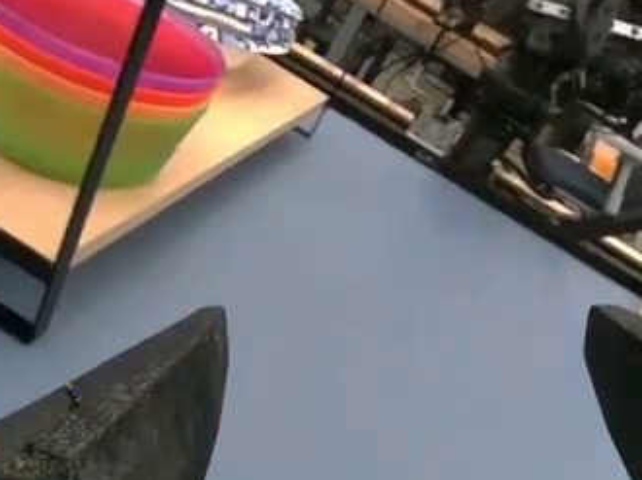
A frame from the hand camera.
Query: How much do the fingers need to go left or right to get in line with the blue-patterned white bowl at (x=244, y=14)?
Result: 94 millimeters left
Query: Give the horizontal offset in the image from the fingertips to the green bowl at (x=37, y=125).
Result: 152 millimeters left
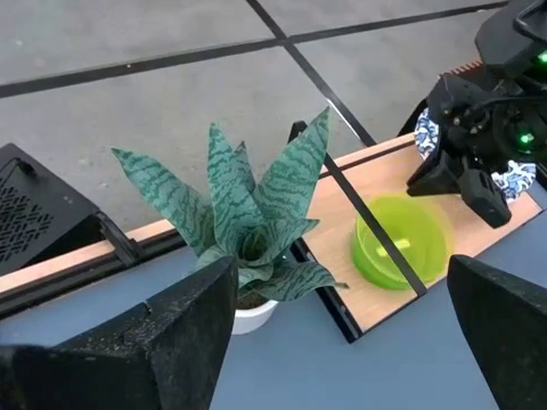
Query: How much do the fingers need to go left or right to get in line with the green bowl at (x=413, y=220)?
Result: 126 millimeters right
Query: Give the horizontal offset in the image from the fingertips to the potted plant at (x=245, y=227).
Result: 68 millimeters left
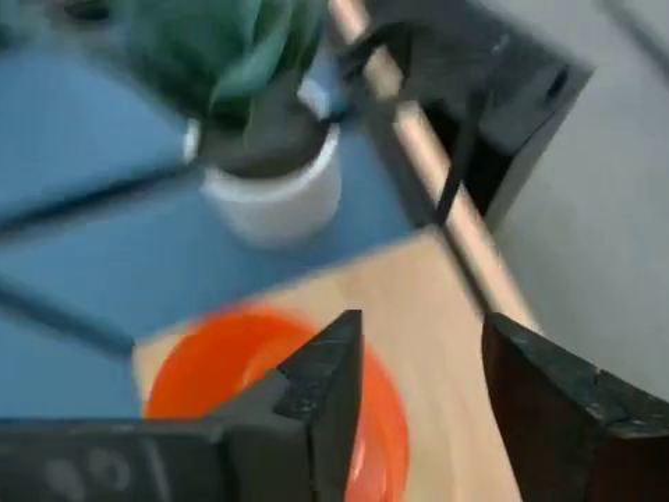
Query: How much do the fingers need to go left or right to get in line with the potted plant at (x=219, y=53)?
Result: 82 millimeters left
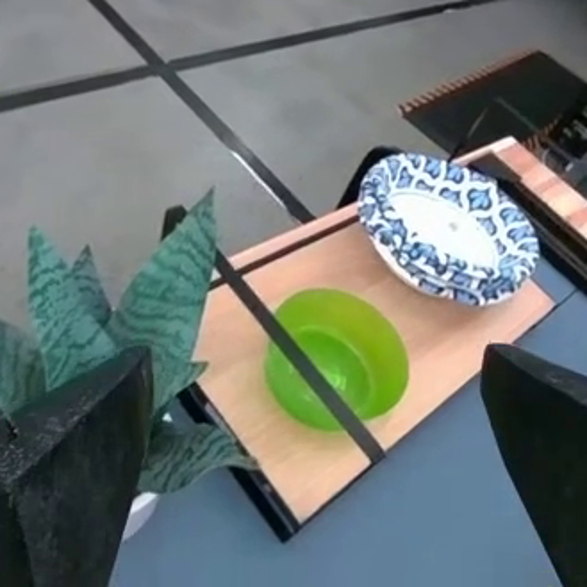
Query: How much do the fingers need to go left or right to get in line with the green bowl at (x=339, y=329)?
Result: 55 millimeters right
